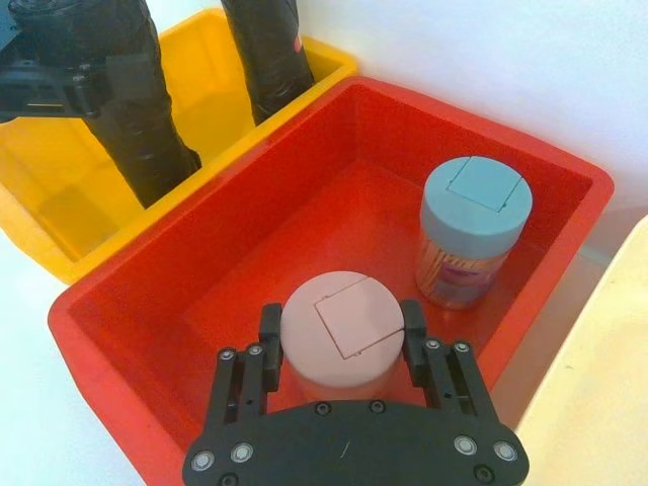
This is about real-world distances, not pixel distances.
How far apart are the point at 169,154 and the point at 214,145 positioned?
0.106m

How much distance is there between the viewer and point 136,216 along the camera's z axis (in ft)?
1.006

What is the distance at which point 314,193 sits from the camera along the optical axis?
0.994ft

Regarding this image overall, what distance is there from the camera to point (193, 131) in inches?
14.34

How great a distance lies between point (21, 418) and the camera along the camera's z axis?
240 millimetres

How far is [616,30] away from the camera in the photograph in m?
0.184

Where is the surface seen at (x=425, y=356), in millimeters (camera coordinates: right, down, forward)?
(36, 42, 145)

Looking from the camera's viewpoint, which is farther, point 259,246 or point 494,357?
point 259,246

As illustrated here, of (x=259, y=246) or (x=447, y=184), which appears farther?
(x=259, y=246)

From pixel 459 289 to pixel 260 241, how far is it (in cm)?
13.9

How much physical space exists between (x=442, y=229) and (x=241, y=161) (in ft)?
0.419

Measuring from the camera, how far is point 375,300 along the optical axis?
16.0 centimetres

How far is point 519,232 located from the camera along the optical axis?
0.596ft

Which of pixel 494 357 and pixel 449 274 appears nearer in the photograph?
pixel 494 357

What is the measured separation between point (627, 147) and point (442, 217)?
122mm

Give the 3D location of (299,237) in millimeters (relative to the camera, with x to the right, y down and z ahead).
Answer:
(-19, -4, 285)

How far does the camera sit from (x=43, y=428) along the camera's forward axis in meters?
0.235

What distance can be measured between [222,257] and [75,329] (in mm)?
98

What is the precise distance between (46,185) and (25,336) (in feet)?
0.400

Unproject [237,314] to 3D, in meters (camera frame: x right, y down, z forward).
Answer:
(-0.057, 0.046, 0.257)

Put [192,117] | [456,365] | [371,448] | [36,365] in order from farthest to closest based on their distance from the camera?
[192,117], [36,365], [456,365], [371,448]

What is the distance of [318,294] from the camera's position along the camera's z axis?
0.163 m

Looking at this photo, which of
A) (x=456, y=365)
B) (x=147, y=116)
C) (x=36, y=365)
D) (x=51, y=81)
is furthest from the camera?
(x=36, y=365)
